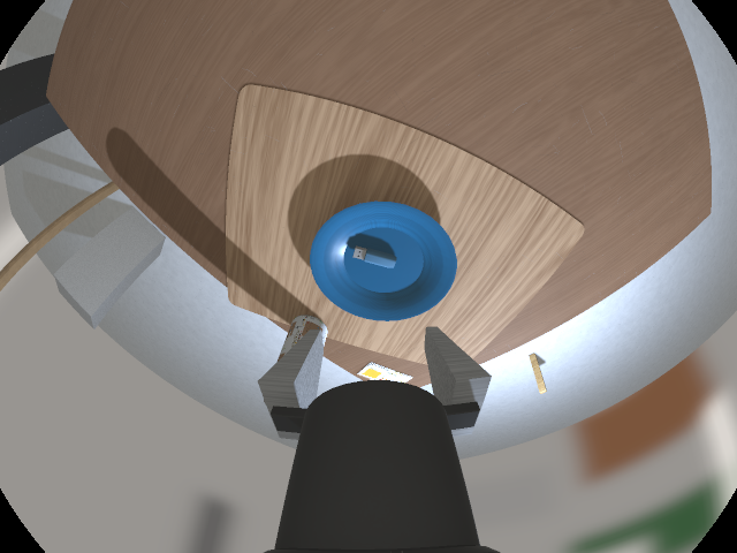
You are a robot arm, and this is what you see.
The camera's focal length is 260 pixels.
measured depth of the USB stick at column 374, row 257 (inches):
10.6
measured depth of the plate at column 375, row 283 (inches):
12.0
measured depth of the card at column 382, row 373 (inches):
17.2
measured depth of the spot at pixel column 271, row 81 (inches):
7.0
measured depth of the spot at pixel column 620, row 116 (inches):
5.6
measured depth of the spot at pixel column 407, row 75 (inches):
6.7
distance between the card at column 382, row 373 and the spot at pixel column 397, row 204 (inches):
12.3
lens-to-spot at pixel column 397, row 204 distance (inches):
8.9
